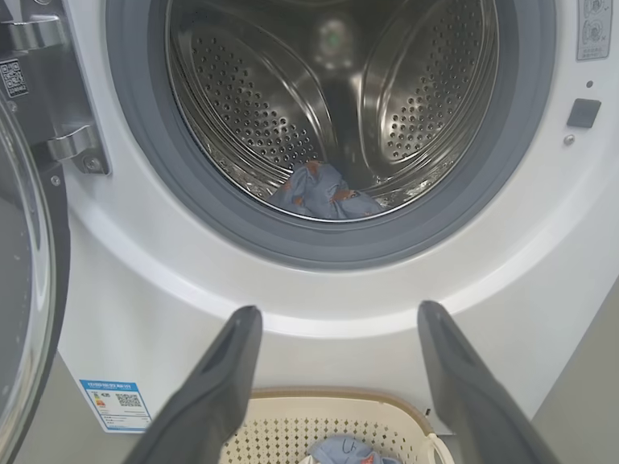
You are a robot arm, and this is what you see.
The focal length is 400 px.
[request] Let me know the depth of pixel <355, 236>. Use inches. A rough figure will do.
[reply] 15 in
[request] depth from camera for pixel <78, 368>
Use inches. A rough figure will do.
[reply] 17 in
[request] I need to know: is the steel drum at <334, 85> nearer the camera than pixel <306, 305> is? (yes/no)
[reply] no
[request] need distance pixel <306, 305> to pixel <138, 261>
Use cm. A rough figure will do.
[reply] 16 cm
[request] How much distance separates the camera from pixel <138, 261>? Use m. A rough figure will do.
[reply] 0.37 m
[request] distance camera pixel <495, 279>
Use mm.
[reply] 366 mm
